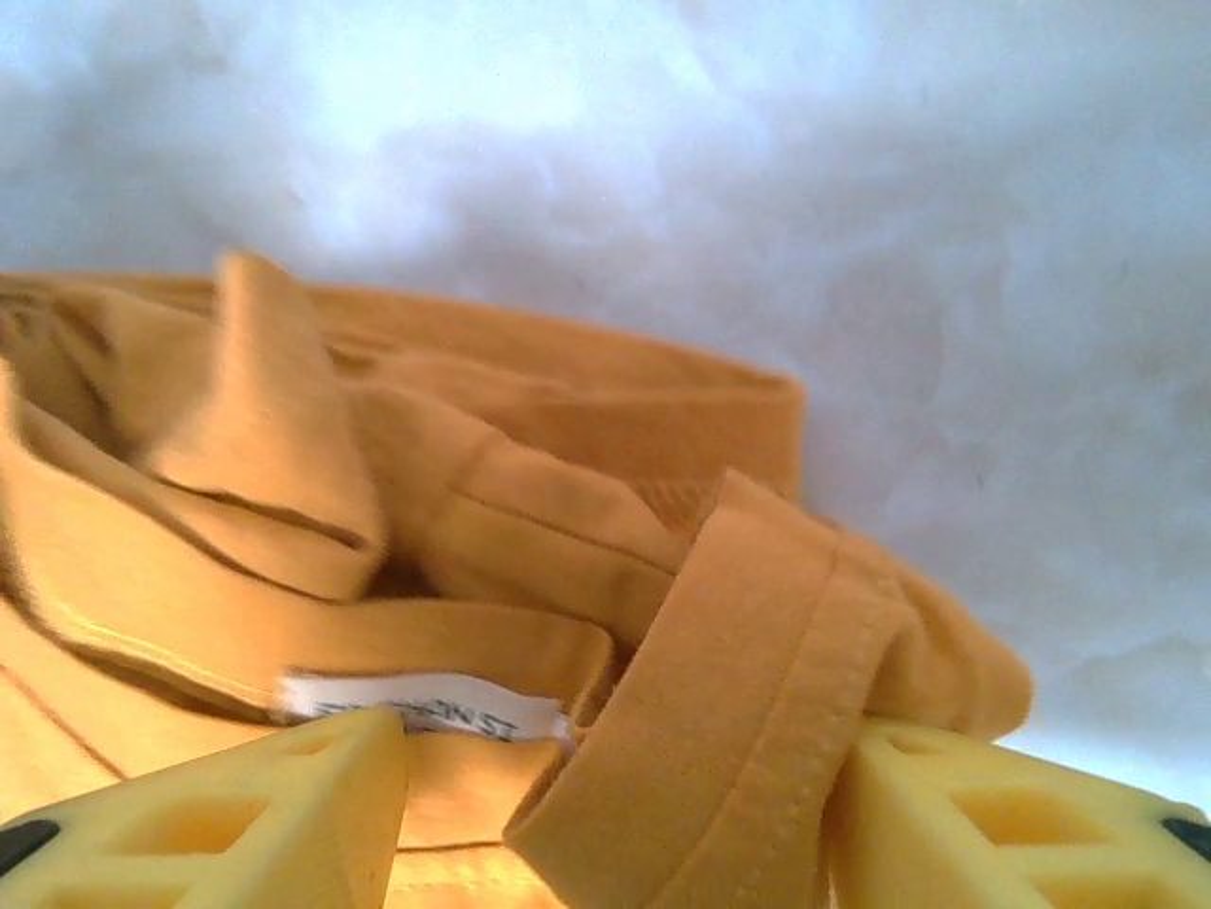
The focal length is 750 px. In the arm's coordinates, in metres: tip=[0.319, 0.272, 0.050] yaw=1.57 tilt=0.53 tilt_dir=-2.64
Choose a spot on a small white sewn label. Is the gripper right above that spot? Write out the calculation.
Small white sewn label: at (428, 705)
Where the gripper would land: (610, 744)
Error right in the picture ≈ -0.025 m
Error up in the picture ≈ 0.004 m
Picture right, in the arm's axes = (cos(yaw), sin(yaw)) = (cos(1.57), sin(1.57)) = (0.001, 1.000)
Picture up, in the arm's axes = (-sin(yaw), cos(yaw)) = (-1.000, 0.001)
Move = error right × picture right + error up × picture up = -0.025 × (0.001, 1.000) + 0.004 × (-1.000, 0.001) = (-0.004, -0.025) m
New position = tip + move = (0.319, 0.272) + (-0.004, -0.025) = (0.315, 0.247) m
Length of the move = √((-0.004)² + (-0.025)²) = 0.025 m
Lined up (within 0.02 m)? 0.025 ≥ 0.02, so no
